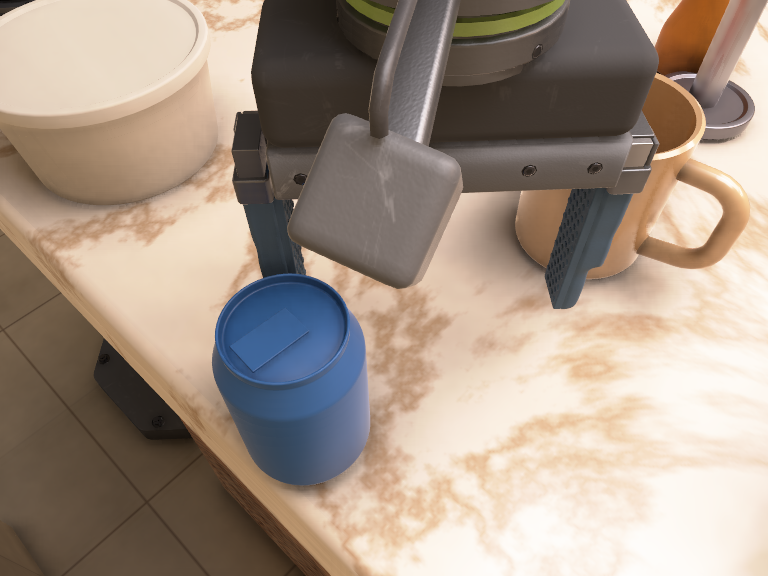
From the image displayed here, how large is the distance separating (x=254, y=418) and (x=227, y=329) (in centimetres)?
3.2

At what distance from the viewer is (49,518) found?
3.762ft

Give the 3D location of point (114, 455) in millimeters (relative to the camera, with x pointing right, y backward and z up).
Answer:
(-552, -1223, -343)

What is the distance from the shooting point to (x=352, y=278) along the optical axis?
33.4 cm

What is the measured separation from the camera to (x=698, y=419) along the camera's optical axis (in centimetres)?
27.9

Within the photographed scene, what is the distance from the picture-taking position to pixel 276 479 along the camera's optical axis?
9.85 inches

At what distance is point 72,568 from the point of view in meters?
1.091

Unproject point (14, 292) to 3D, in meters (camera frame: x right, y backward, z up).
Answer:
(-0.921, -1.487, -0.011)

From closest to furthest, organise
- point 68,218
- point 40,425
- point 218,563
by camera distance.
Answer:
point 68,218
point 218,563
point 40,425

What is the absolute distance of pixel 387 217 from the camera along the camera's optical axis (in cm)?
9.8

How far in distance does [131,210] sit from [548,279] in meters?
0.254

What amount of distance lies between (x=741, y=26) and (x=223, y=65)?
0.359 meters

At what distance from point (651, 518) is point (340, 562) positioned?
0.434ft

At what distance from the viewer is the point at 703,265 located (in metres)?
0.297

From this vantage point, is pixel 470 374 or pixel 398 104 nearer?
pixel 398 104

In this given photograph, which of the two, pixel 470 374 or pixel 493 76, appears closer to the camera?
pixel 493 76

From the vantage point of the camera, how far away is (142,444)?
4.059ft

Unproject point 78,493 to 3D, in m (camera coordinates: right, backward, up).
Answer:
(-0.602, -1.176, -0.405)

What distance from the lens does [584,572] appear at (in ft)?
0.785

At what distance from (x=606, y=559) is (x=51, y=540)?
1.191 metres

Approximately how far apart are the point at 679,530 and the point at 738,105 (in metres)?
0.304

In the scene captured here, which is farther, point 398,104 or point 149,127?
point 149,127

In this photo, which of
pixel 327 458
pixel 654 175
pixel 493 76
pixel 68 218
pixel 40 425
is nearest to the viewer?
pixel 493 76
